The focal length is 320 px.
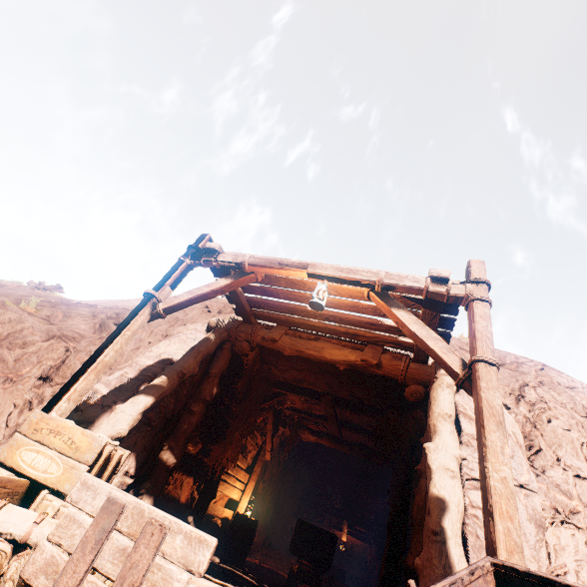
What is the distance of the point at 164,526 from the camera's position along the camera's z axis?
2022 mm

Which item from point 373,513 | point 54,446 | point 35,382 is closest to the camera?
point 54,446

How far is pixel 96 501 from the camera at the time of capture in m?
2.23

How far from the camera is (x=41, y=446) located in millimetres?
3692

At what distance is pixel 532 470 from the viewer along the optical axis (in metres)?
4.62

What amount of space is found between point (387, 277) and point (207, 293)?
9.65 ft

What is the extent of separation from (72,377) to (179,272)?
2238 millimetres

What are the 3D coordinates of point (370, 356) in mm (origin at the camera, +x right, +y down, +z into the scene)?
(1500, 1235, 6143)

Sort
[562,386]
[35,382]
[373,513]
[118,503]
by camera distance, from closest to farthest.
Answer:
[118,503]
[35,382]
[562,386]
[373,513]

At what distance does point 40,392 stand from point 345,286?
5716 millimetres

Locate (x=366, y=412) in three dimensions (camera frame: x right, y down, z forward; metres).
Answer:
(1.89, 3.08, 8.17)

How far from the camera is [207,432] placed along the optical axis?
794 cm

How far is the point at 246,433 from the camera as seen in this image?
8.11 m

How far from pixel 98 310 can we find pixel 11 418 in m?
4.08

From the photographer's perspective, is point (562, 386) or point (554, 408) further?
point (562, 386)

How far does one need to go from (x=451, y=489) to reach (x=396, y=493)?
3.28m

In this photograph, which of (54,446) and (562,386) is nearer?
(54,446)

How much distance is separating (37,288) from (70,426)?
1061 centimetres

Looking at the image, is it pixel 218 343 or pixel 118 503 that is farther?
pixel 218 343

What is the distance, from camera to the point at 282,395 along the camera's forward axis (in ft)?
30.9

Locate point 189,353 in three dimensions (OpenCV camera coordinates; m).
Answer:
(-2.12, 1.24, 6.52)

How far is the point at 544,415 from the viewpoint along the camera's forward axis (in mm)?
5643

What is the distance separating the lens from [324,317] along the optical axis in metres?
6.37
